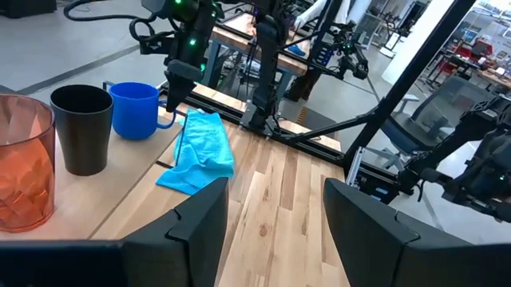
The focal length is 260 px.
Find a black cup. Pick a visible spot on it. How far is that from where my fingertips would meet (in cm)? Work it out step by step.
Where the fingertips would meet: at (281, 190), depth ≈ 11.0 cm
Black cup: at (81, 127), depth ≈ 35.0 cm
Ahead = object depth − fingertip depth = 35.0 − 11.0 = 24.0 cm
Right of the fingertips ≈ -25.0 cm
Down from the fingertips ≈ -4.4 cm
Total distance = √(ahead² + right² + down²) = √(24.0² + (-25.0)² + (-4.4)²) = 34.9 cm
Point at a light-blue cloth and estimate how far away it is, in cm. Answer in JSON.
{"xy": [200, 151], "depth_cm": 76.3}
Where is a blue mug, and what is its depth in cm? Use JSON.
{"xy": [134, 108], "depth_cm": 46.0}
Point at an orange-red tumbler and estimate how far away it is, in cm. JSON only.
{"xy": [19, 163], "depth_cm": 26.2}
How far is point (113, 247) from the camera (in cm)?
3.6
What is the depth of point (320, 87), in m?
4.104
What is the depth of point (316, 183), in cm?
85.0
